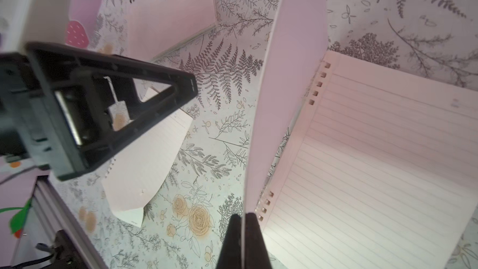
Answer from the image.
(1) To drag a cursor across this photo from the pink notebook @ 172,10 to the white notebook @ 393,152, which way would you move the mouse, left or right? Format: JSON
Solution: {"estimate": "right"}
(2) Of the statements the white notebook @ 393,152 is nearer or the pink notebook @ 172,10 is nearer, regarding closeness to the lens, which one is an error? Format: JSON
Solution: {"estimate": "the pink notebook is nearer"}
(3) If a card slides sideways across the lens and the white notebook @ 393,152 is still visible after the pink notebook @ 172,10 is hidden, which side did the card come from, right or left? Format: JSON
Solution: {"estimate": "left"}
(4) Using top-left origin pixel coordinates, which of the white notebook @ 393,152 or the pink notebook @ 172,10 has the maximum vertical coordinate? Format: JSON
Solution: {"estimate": "the white notebook"}
